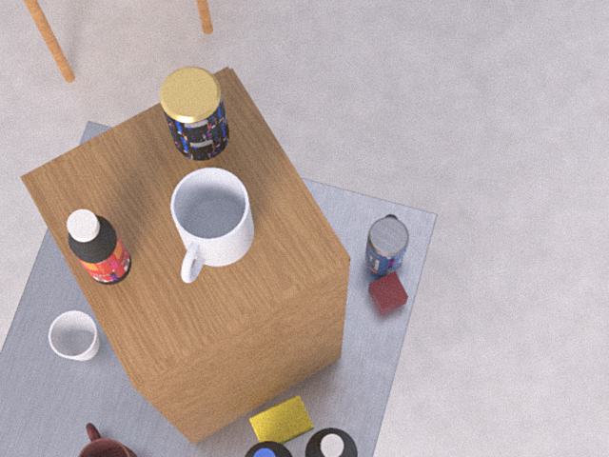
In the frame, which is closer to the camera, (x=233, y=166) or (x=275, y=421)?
(x=233, y=166)

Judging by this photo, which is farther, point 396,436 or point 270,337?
point 396,436

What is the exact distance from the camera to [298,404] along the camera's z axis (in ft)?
5.628

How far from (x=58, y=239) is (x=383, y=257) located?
2.059 ft

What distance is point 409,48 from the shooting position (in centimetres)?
279.1

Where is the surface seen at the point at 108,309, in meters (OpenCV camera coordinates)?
(-0.220, 0.091, 1.200)

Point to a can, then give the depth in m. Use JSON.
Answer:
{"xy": [386, 246], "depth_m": 1.696}

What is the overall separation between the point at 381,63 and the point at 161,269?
167.6cm

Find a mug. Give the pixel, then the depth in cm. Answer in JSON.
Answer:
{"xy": [211, 217], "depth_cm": 122.7}

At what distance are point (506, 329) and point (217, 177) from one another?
154.2 cm

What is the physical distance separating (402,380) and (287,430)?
0.867 m

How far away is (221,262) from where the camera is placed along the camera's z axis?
1.199 metres

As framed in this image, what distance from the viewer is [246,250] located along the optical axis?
121.6cm

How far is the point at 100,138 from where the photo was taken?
1262mm

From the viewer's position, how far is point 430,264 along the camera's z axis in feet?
8.577

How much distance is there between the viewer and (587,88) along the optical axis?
275.0 centimetres

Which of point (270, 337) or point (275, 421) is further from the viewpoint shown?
point (275, 421)

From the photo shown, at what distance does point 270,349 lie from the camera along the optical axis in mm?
1401

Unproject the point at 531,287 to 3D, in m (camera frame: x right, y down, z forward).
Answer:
(0.549, 0.142, 2.593)
